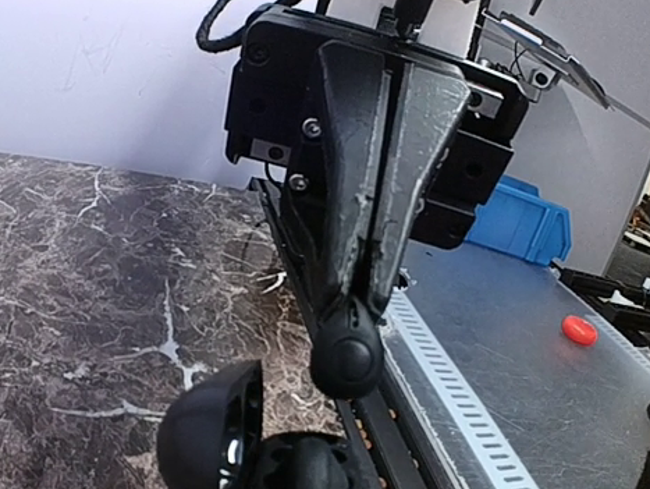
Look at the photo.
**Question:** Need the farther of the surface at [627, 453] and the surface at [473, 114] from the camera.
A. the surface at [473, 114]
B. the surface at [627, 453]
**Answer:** B

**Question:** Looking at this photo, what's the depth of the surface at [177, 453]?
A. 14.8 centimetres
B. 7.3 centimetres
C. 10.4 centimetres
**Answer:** B

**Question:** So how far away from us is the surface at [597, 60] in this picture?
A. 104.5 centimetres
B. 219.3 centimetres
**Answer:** A

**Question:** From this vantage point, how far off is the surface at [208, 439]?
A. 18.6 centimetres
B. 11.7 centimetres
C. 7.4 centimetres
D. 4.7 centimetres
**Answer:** C

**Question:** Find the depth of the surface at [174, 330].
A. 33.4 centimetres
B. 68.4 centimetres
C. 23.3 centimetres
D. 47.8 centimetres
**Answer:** A

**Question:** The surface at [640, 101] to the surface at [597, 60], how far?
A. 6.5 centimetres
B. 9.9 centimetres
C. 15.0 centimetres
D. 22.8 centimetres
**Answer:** D

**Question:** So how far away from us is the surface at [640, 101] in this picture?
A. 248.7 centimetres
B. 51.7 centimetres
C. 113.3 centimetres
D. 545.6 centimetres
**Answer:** C

